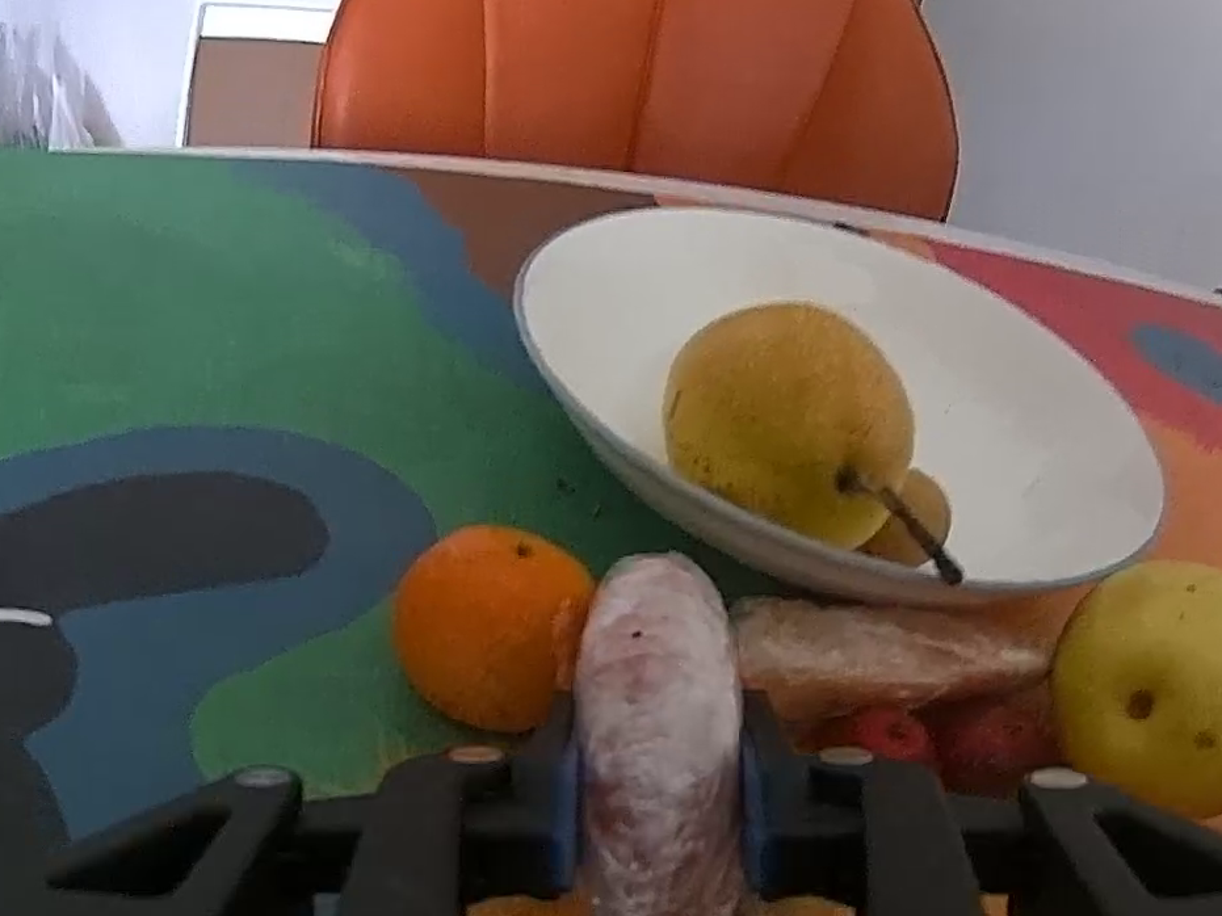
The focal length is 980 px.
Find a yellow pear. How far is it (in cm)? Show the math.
Pixel: (789, 421)
Endpoints: (674, 361), (908, 462)
Size in pixels = √((908 - 674)² + (462 - 361)²) = 255 px
Physical size ≈ 5.9 cm
Depth = focal length · physical size / size in pixels = 980 · 5.9 / 255 = 22.7 cm
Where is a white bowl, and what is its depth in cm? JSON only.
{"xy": [1071, 369], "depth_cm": 32.4}
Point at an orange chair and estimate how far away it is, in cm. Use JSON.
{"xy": [638, 28], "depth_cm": 68.4}
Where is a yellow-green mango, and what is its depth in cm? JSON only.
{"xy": [1170, 704], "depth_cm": 17.4}
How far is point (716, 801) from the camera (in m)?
0.12
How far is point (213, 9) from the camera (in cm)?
148.6
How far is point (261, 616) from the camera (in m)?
0.20
